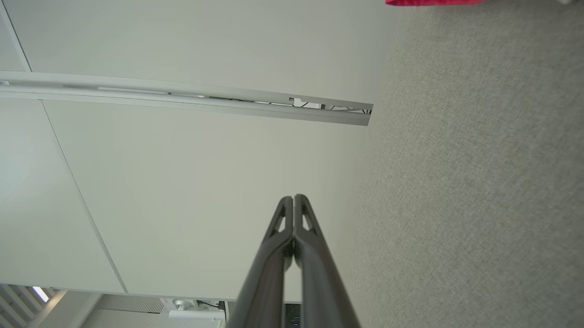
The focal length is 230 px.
(1) In the actual world, the surface at <179, 36> is how far from the surface at <450, 52>?
Solution: Around 604 mm, point to point.
(2) Less than 200 mm from the camera: is that where the surface at <376, 68> is? Return a boolean.
Solution: False
(3) need distance the surface at <43, 219> to the surface at <132, 71>
Solution: 833 mm or so.
(4) From the camera's viewpoint, is the surface at <179, 36> closer in than the surface at <43, 219>? Return a boolean.
Solution: True
